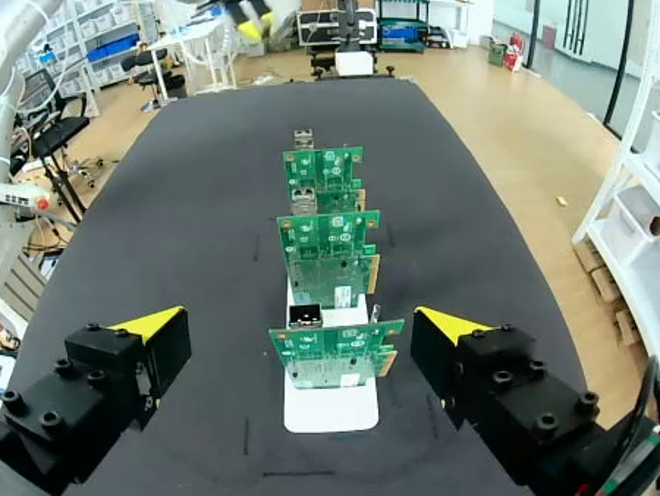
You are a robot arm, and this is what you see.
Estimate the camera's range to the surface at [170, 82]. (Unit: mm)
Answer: Somewhere near 2005 mm.
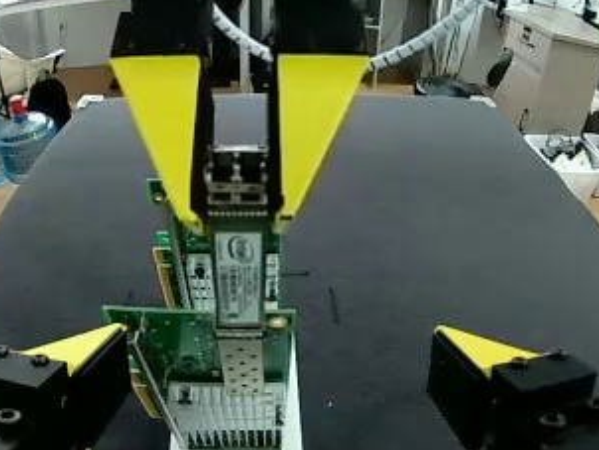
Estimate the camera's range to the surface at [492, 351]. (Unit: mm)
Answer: Somewhere near 88 mm.
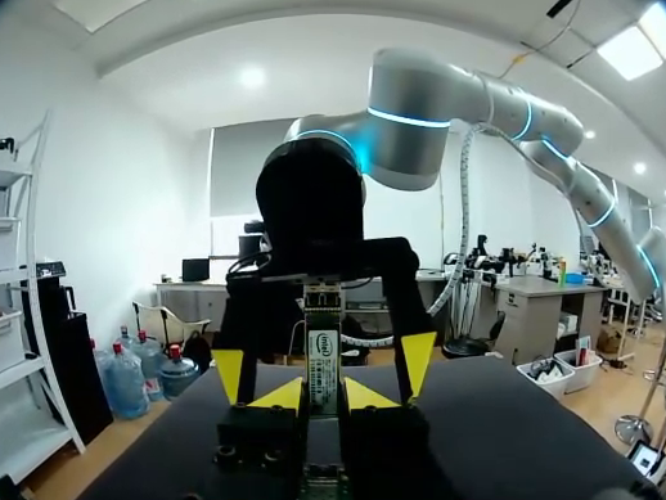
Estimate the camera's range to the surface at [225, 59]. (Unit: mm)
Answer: Somewhere near 1682 mm.
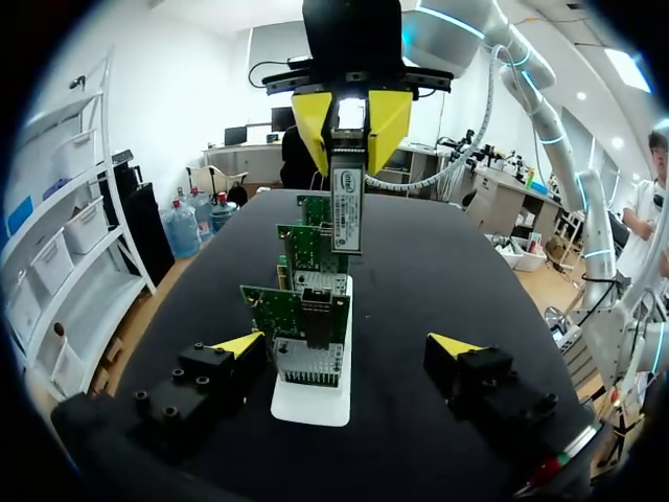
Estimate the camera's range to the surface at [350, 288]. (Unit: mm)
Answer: Somewhere near 335 mm.
